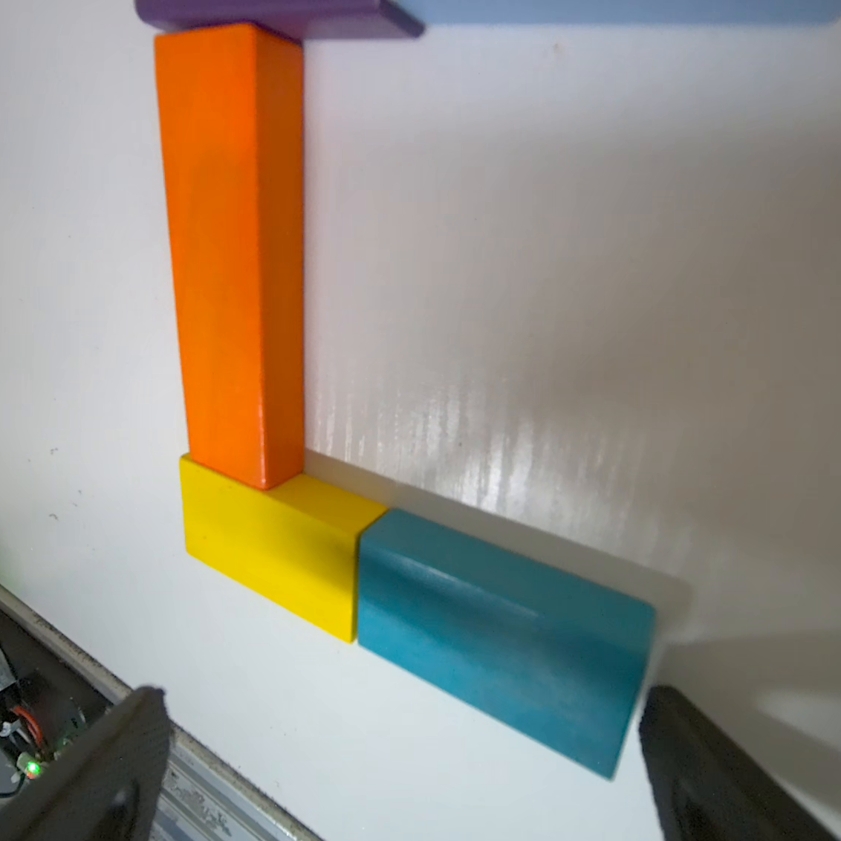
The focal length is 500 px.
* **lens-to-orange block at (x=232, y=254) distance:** 4.2in
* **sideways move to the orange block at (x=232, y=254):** 1.4in to the left
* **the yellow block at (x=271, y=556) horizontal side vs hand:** left
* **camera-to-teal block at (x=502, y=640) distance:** 3.9in
